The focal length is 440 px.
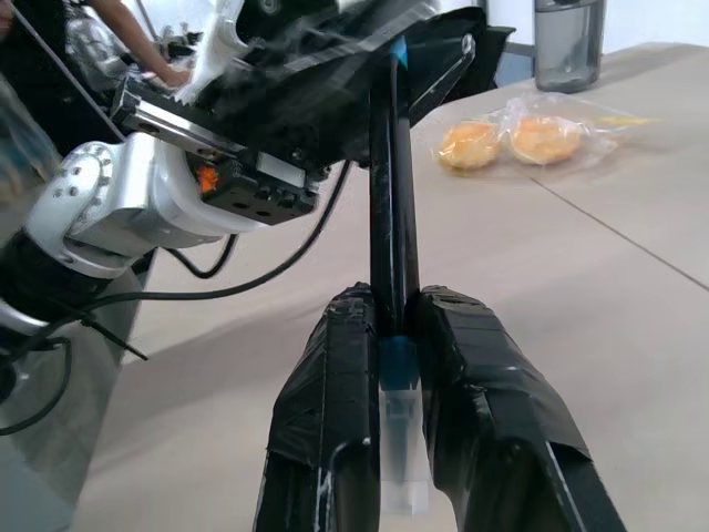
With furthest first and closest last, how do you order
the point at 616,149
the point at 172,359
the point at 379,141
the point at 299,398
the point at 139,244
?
the point at 616,149, the point at 172,359, the point at 139,244, the point at 379,141, the point at 299,398

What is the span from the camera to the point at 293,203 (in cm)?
15.4

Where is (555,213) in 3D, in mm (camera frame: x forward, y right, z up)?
(363, 174, 44)

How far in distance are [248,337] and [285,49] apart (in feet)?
0.786

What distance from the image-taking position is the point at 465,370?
0.063 meters

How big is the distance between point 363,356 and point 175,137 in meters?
0.098

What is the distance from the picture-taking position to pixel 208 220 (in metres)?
0.183

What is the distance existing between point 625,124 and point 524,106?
0.105 m

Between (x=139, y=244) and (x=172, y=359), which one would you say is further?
(x=172, y=359)

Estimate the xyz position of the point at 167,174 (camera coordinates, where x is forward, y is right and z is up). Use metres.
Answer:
(0.189, -0.078, 0.040)

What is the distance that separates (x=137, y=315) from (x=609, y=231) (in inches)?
15.49

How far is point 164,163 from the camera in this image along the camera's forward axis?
18.9cm

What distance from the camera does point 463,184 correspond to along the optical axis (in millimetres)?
447

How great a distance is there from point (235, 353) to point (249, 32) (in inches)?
9.20

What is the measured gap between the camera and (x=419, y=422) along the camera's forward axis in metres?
0.085

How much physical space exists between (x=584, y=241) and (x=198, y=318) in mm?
307

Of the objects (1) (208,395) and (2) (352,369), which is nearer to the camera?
(2) (352,369)

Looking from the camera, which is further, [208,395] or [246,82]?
[208,395]

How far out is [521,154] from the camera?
443 millimetres

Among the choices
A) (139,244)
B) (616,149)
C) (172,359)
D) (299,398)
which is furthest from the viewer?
(616,149)

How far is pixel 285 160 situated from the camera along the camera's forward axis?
15.2cm

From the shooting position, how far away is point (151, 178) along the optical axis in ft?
0.686

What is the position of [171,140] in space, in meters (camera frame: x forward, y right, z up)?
(0.132, -0.053, 0.038)
